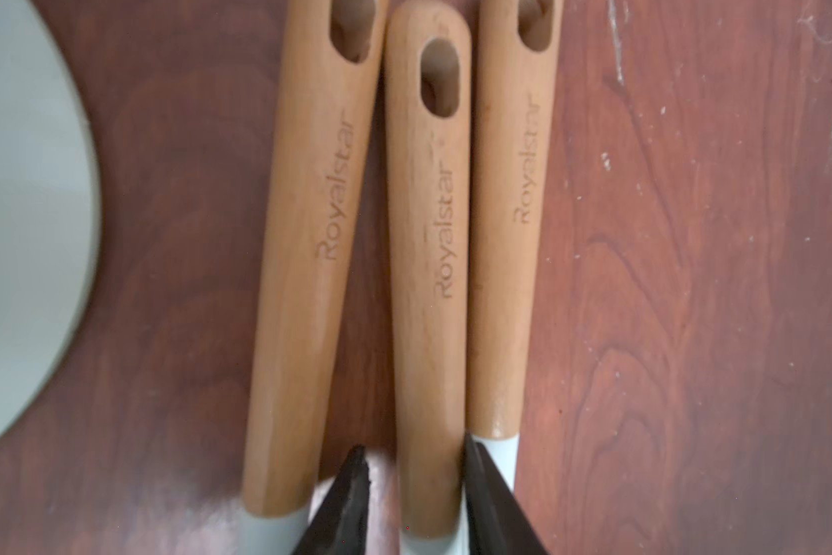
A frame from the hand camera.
How deep is the handle at pixel (428, 35) relative to the fingertips, in the gripper's pointing direction, in centimetres? Digits only.
=> 2.5
Exercise: find the lateral displacement from the fingertips to the handle at pixel (428, 35). Answer in centimetres. Digits only. Positive means right.
=> 0.2
For the handle at pixel (428, 35), give the up-or-down offset from the gripper's boresight in the wrist image. Answer in centimetres. Digits only. Positive means up.
=> 9.7
